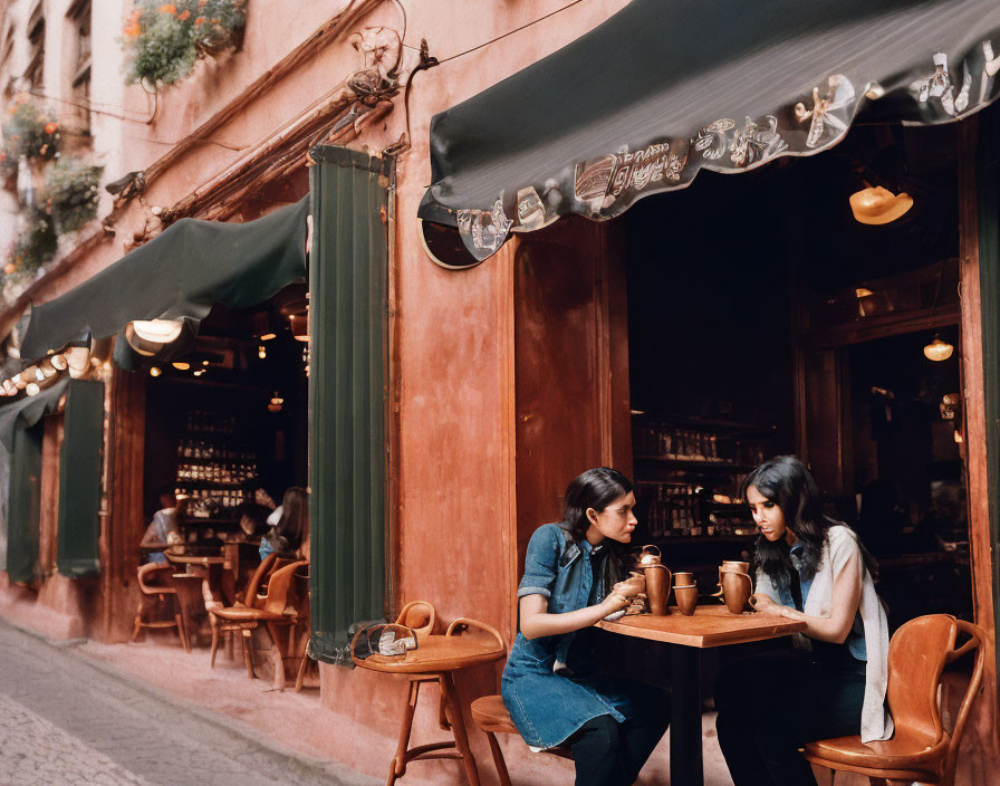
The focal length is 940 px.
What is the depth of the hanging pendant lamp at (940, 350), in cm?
840.6
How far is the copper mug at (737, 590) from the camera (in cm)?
347.9
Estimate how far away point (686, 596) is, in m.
3.496
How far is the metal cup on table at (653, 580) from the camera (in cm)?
350.8
